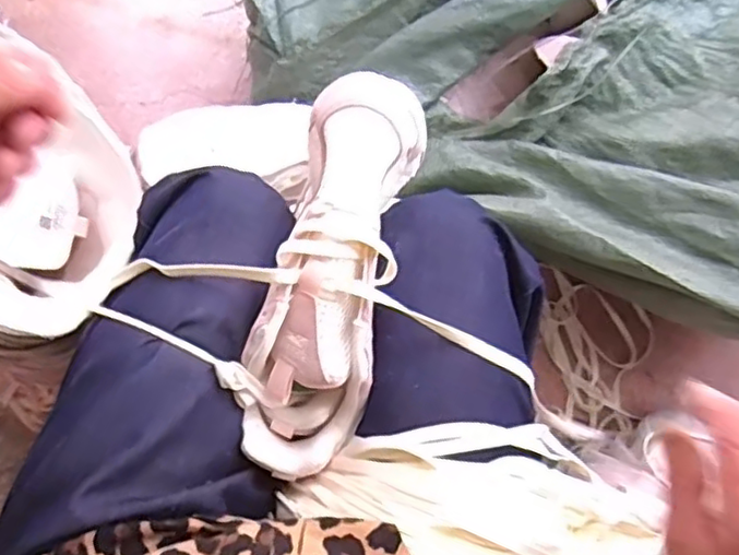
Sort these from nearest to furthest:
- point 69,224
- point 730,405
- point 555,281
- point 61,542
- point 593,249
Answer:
1. point 730,405
2. point 61,542
3. point 69,224
4. point 593,249
5. point 555,281

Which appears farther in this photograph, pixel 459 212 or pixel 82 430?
pixel 459 212

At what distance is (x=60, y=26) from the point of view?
957mm

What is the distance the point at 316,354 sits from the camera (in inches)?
16.38

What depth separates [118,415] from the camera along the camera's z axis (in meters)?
0.403

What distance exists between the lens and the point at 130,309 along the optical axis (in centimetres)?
44.4

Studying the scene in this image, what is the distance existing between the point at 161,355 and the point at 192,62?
2.104 ft

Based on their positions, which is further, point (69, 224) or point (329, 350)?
point (69, 224)

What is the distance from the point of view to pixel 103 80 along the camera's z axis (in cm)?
93.1

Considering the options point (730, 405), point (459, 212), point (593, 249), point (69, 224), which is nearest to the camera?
point (730, 405)

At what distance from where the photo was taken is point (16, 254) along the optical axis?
1.623 ft

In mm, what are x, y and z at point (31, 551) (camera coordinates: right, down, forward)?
(-185, 150, 376)

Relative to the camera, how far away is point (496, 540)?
0.408 metres

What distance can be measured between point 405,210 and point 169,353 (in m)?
0.188

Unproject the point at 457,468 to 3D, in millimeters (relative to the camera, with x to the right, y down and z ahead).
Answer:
(51, 111, 414)

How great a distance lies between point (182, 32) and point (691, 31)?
634mm

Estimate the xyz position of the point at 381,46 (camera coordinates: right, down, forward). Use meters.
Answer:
(0.012, -0.247, 0.754)

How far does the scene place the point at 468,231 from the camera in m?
0.473

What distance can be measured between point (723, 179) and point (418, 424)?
0.479 m

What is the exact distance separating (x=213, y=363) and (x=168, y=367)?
0.027 m

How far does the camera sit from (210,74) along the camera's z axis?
950mm

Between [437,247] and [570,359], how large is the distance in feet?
1.563

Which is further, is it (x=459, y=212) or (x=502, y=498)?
(x=459, y=212)
